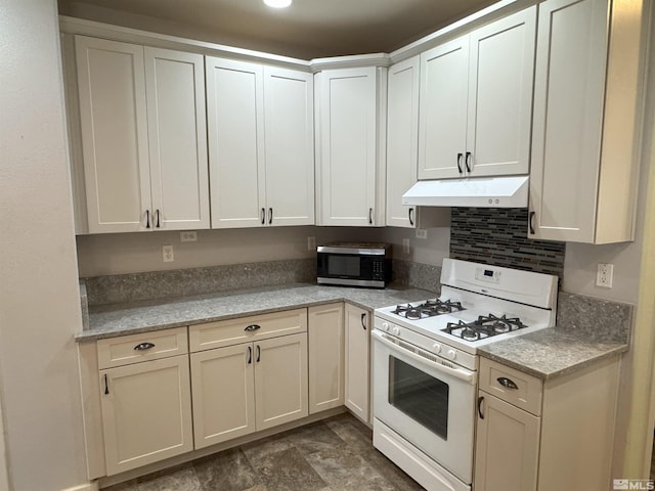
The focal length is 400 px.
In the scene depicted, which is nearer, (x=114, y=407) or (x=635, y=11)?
(x=635, y=11)

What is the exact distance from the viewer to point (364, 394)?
8.43ft

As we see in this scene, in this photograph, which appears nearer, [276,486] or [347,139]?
[276,486]

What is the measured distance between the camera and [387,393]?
2.30m

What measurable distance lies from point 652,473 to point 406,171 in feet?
7.12

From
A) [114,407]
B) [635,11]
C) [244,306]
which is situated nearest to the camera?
[635,11]

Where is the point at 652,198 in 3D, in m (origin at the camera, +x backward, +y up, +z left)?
(-1.72, 0.20, -1.40)

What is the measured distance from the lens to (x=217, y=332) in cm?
230

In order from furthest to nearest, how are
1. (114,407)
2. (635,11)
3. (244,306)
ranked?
(244,306) → (114,407) → (635,11)

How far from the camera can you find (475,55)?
207 centimetres

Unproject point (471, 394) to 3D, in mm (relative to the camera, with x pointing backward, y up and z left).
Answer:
(-1786, -663, -641)

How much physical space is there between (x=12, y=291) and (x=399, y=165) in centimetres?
221

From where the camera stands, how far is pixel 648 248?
69.0 inches

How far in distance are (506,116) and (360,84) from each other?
108 cm

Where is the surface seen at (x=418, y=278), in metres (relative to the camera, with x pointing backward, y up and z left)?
(-2.93, -0.24, -0.66)

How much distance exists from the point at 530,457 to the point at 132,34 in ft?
9.15

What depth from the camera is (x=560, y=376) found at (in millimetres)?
1558

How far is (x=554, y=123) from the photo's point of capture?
1747mm

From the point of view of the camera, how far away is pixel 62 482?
6.65ft

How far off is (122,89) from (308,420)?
7.74 ft

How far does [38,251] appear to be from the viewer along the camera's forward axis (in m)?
1.91

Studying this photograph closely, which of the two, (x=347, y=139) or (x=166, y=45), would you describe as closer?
(x=166, y=45)

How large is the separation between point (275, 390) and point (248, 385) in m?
0.20
